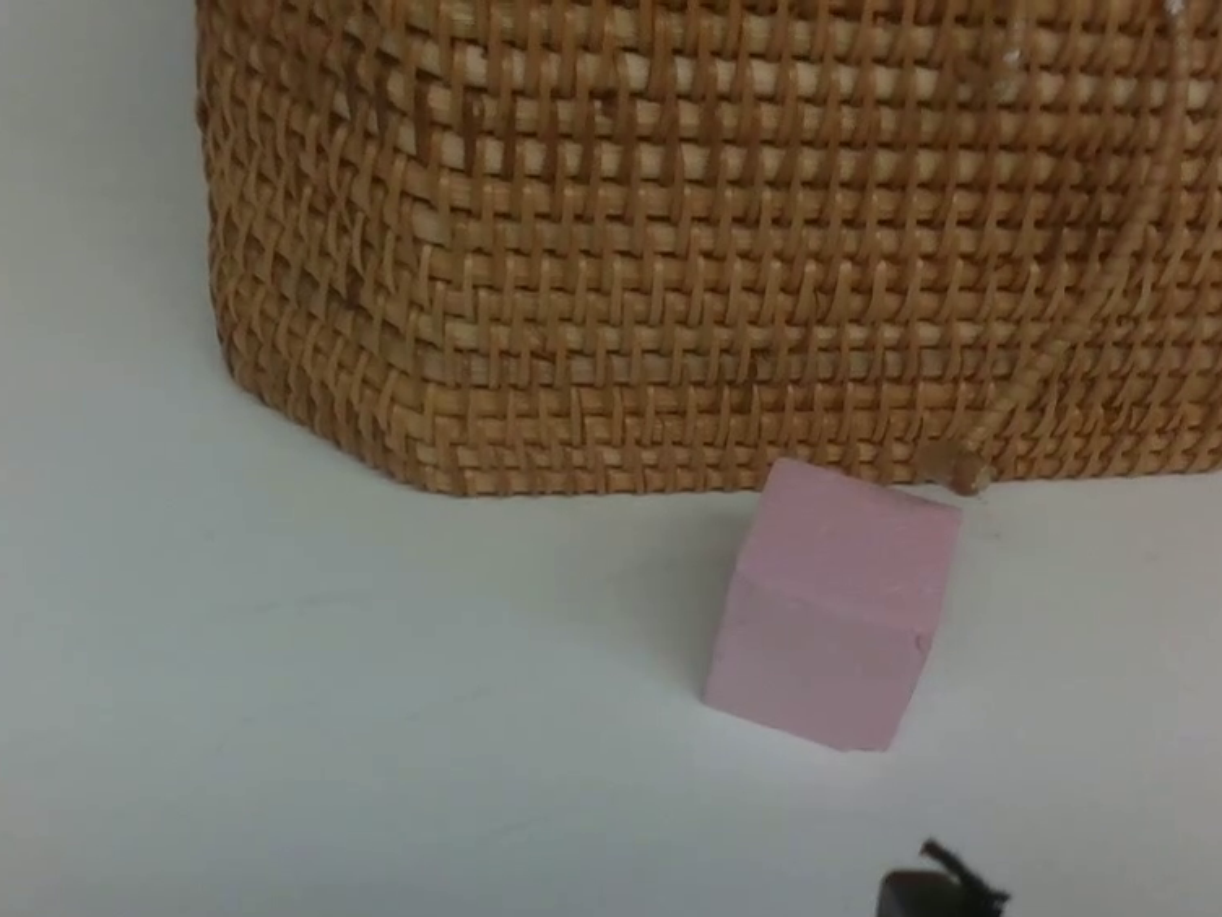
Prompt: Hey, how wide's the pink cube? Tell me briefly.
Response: The physical width of the pink cube comes out to 1.3 inches.

